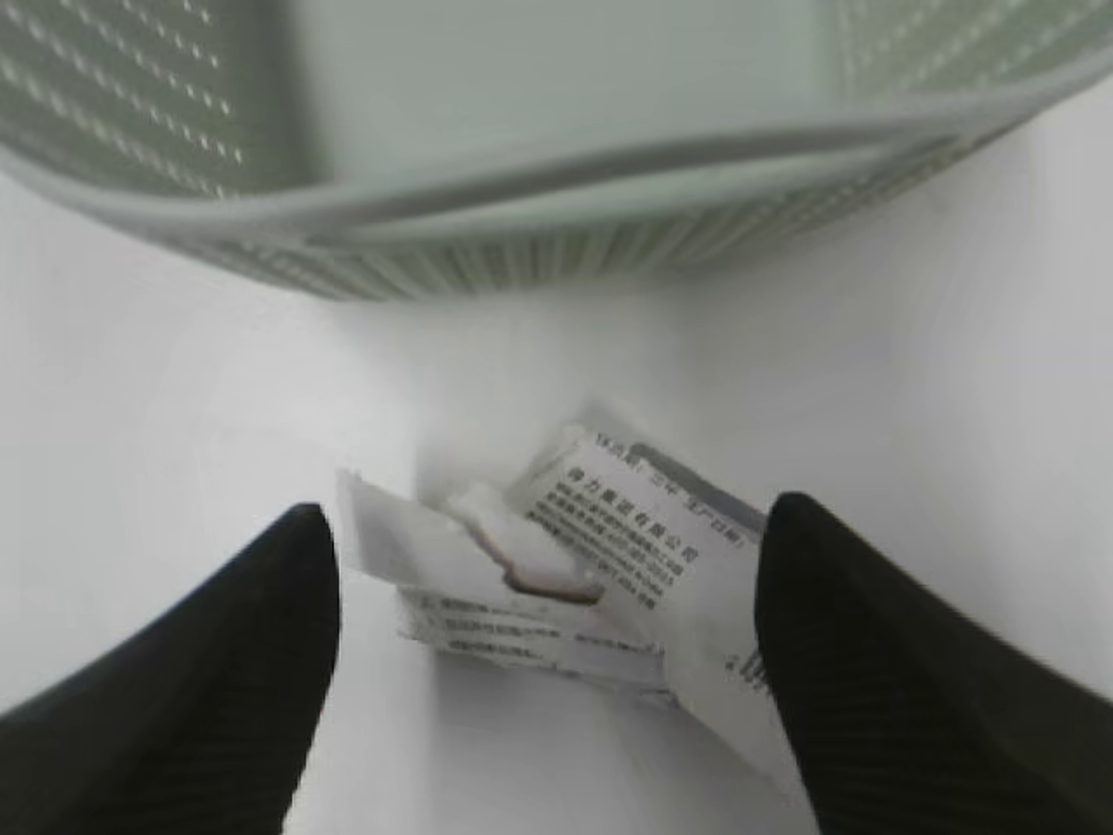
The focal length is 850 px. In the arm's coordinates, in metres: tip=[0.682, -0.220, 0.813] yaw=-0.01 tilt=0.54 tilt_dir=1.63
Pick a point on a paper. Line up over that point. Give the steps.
Paper: pixel (590, 567)
Where the gripper would land: (556, 547)
Error right in the image ≈ 0.006 m
Error up in the image ≈ -0.004 m
Image right, in the arm's axes = (cos(yaw), sin(yaw)) = (cos(-0.01), sin(-0.01)) = (1.000, -0.010)
Image up, in the arm's axes = (-sin(yaw), cos(yaw)) = (0.010, 1.000)
Move = error right * image right + error up * image up = 0.006 * (1.000, -0.010) + (-0.004) * (0.010, 1.000) = (0.006, -0.004) m
Goal = tip + move = (0.682, -0.220) + (0.006, -0.004) = (0.688, -0.224) m
Distance to move = sqrt(0.006^2 + (-0.004)^2) = 0.007 m
Already lined up (within 0.02 m)? 0.007 < 0.02, so yes
